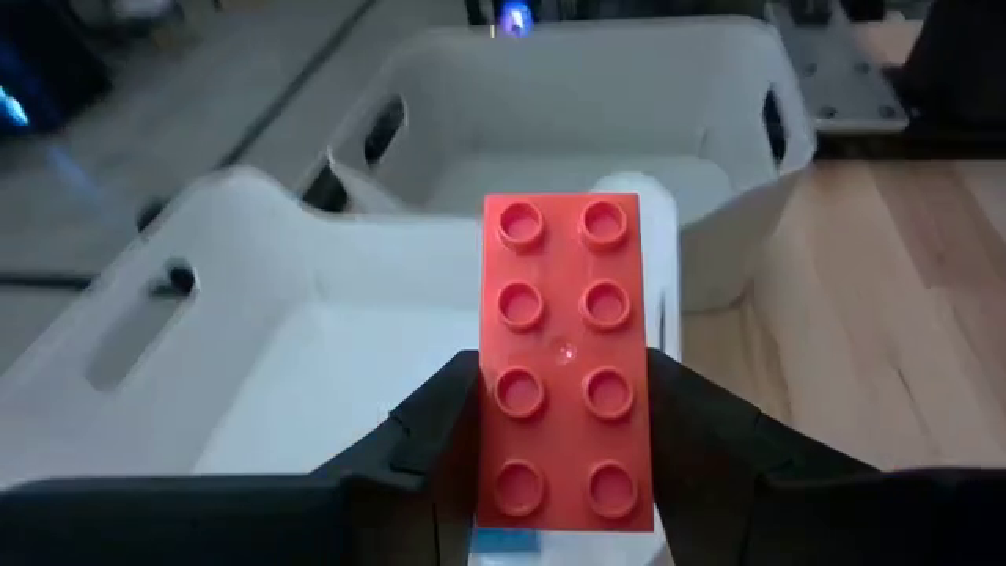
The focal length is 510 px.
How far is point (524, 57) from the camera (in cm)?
29.3
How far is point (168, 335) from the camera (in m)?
0.189
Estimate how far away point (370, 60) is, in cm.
255.1
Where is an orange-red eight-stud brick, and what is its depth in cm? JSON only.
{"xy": [561, 354], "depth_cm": 9.4}
